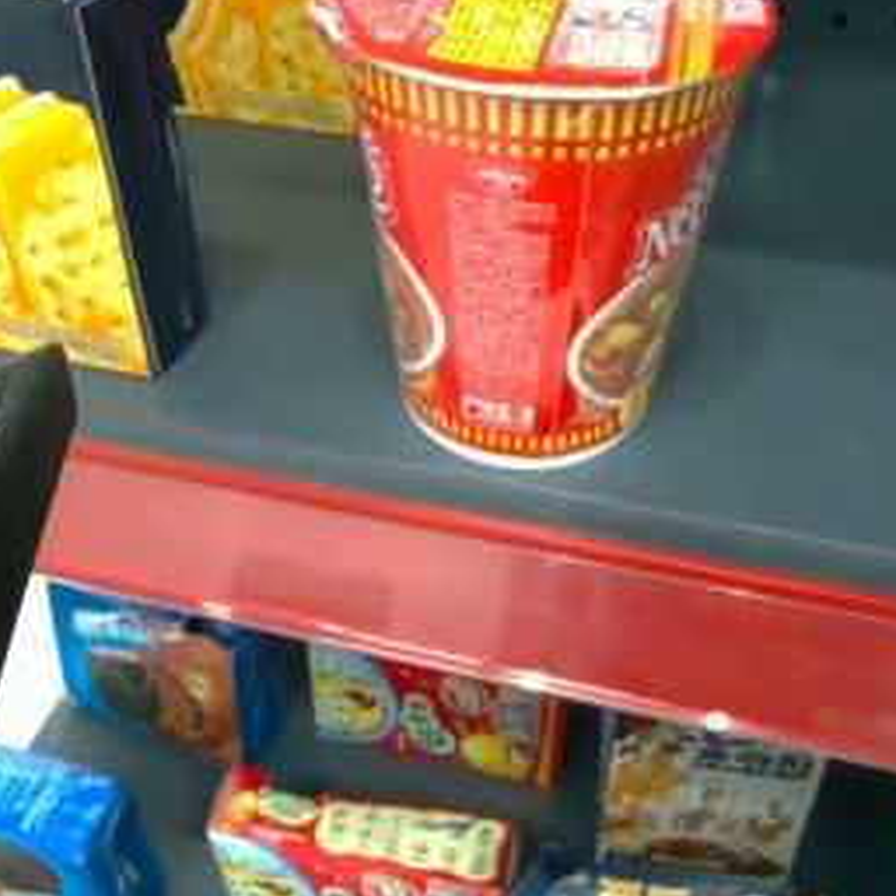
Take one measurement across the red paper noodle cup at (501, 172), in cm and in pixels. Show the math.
Physical size ≈ 7.4 cm
Endpoints: (360, 125), (698, 239)
Size in the image = √((698 − 360)² + (239 − 125)²) = 357 px
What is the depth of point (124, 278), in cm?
27.8
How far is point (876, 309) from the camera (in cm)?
31.4
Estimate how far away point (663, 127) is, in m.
0.207
